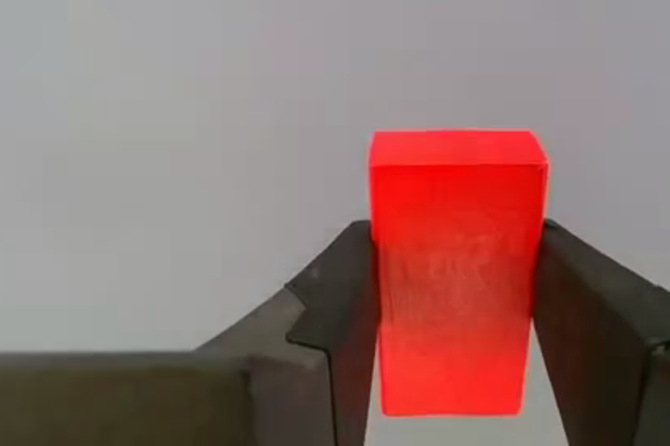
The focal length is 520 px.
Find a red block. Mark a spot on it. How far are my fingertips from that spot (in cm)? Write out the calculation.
Where the fingertips would meet: at (453, 253), depth ~ 11.0 cm
Red block: at (457, 254), depth ~ 9.3 cm
Forward = object depth - fingertip depth = 9.3 - 11.0 = -1.7 cm
Right of the fingertips ~ -0.1 cm
Down from the fingertips ~ -0.3 cm
Total distance = sqrt(forward**2 + right**2 + down**2) = sqrt((-1.7)**2 + (-0.1)**2 + (-0.3)**2) = 1.7 cm
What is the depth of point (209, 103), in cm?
17.1
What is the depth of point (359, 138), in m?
0.171
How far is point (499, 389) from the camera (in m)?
0.104
